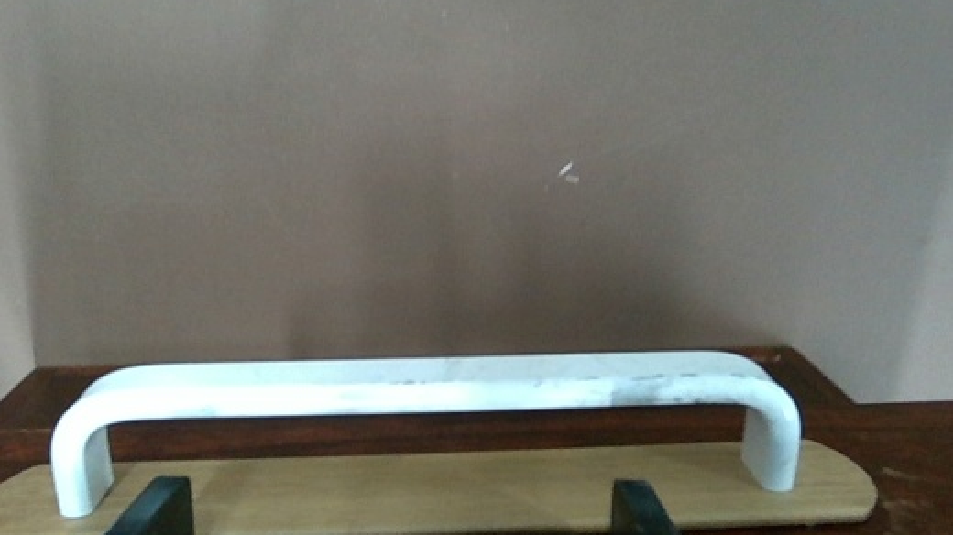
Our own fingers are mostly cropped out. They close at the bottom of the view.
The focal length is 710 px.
[INFO] pre-approach gripper alignment for the handle at <422, 387>: 5 mm right; 30 mm up
[INFO] the handle at <422, 387> depth: 166 mm
